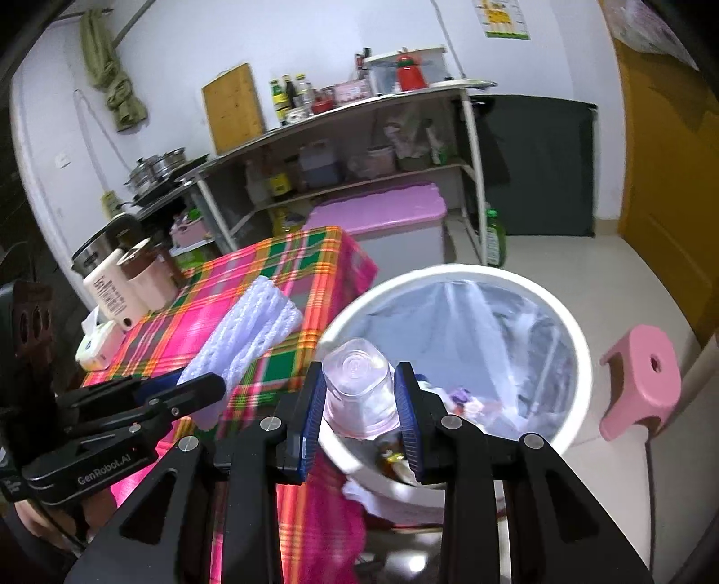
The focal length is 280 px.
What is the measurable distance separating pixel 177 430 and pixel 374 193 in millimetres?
1092

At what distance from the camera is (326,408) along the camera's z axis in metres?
0.13

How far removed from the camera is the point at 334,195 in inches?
47.67

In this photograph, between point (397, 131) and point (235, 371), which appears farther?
point (397, 131)

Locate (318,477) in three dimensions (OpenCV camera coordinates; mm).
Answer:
(-31, 140, 188)

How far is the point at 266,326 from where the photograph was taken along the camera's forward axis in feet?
0.60

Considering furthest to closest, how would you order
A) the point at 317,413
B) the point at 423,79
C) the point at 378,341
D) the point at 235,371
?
the point at 423,79
the point at 378,341
the point at 235,371
the point at 317,413

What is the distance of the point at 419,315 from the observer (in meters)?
0.31

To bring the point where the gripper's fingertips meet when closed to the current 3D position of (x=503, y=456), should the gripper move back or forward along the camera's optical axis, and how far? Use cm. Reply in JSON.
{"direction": "back", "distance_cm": 6.5}

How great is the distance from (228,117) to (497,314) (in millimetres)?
1427

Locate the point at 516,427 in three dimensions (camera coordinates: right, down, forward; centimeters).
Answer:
(18.2, 14.3, 25.5)

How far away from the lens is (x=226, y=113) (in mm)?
1019

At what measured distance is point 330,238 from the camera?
0.45 metres

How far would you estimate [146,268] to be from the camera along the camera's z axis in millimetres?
408

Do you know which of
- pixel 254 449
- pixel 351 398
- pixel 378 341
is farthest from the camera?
pixel 378 341

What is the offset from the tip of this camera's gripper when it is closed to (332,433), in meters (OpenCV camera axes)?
(-0.019, 0.059, 0.056)

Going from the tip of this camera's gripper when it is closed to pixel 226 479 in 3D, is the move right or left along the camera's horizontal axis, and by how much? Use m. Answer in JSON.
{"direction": "left", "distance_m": 0.041}

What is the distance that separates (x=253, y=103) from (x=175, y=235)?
716 mm

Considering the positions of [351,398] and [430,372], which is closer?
[351,398]

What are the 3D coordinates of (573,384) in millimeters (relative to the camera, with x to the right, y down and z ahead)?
(166, 63, 157)

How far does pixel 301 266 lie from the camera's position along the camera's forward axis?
15.99 inches

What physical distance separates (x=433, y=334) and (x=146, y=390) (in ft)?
0.95

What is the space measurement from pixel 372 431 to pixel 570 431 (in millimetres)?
134

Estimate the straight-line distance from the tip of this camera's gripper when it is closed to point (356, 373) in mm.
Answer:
3

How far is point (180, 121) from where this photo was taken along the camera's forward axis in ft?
3.49

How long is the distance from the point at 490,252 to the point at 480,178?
31.8cm

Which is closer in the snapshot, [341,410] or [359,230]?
[341,410]
